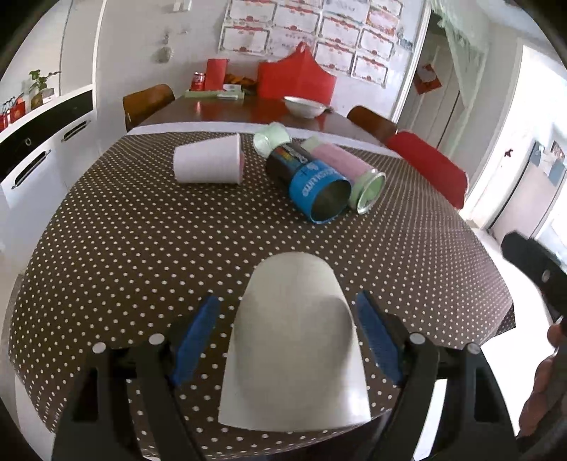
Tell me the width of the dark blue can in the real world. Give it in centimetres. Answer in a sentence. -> The dark blue can is approximately 5.9 cm in width.
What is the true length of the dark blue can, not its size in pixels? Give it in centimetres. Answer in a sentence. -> Based on the photo, the length of the dark blue can is estimated at 12.2 cm.
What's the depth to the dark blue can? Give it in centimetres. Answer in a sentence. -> From the viewpoint of this photo, the dark blue can is 23.5 cm away.
